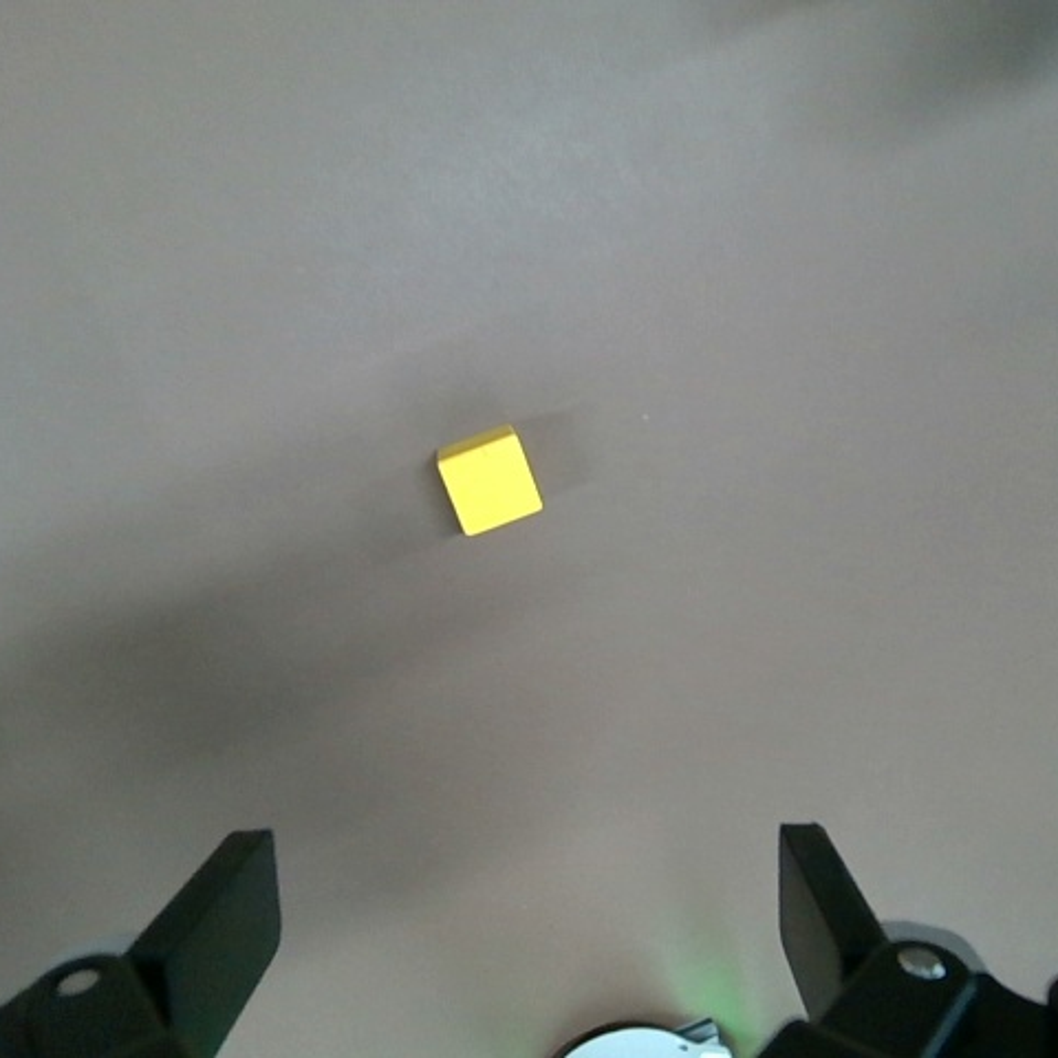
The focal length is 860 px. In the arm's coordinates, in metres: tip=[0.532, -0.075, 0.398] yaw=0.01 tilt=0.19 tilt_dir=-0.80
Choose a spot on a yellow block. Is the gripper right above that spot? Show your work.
Yellow block: pixel (483, 468)
Spot straight below the gripper: (479, 482)
Offset right in the image ~ 0.003 m
Offset up in the image ~ 0.008 m
Image right, in the arm's axes = (cos(yaw), sin(yaw)) = (cos(0.01), sin(0.01)) = (1.000, 0.010)
Image up, in the arm's axes = (-sin(yaw), cos(yaw)) = (-0.010, 1.000)
Move = offset right * image right + offset up * image up = 0.003 * (1.000, 0.010) + 0.008 * (-0.010, 1.000) = (0.003, 0.008) m
Goal = tip + move = (0.532, -0.075) + (0.003, 0.008) = (0.535, -0.067) m
Distance to move = sqrt(0.003**2 + 0.008**2) = 0.009 m
Lined up (within 0.02 m)? 0.009 < 0.02, so yes
